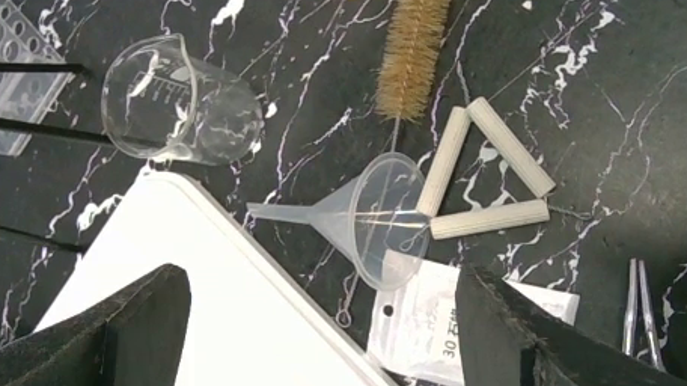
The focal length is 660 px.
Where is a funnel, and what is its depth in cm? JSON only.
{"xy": [380, 231], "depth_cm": 33.5}
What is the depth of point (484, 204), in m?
0.319
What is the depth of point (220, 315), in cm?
36.1
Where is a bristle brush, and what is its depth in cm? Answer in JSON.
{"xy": [415, 32], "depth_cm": 31.5}
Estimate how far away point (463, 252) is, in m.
0.322
